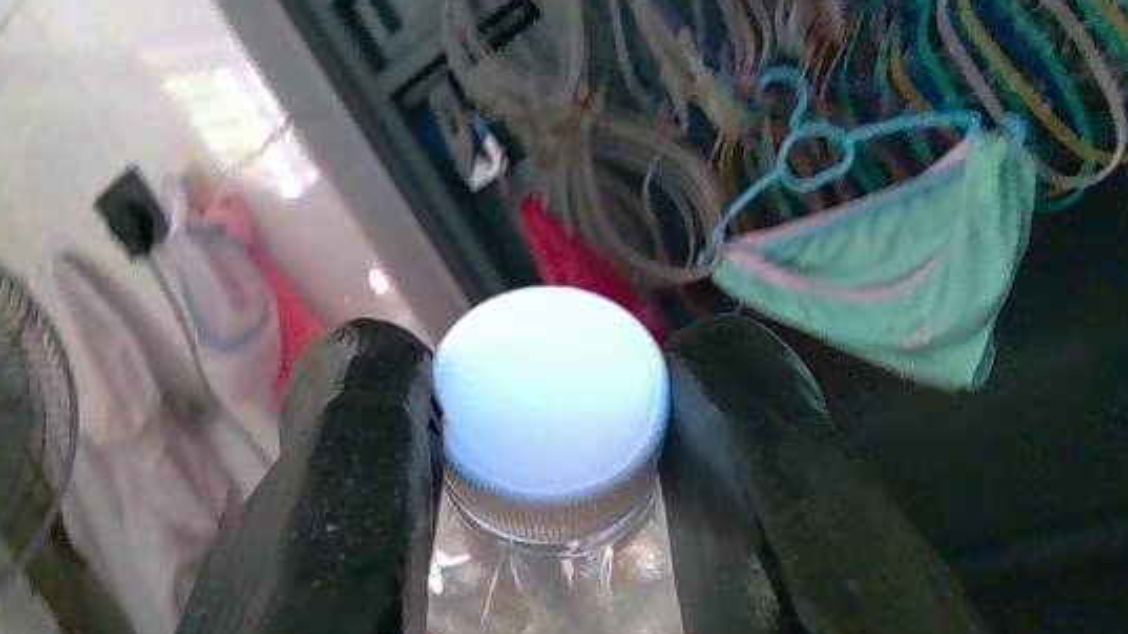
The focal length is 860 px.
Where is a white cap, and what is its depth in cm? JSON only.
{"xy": [551, 381], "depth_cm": 9.9}
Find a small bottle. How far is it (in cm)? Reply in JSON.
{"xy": [551, 580], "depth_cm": 11.1}
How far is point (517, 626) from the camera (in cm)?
11.7
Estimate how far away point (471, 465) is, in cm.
9.3
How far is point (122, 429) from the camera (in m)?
1.009
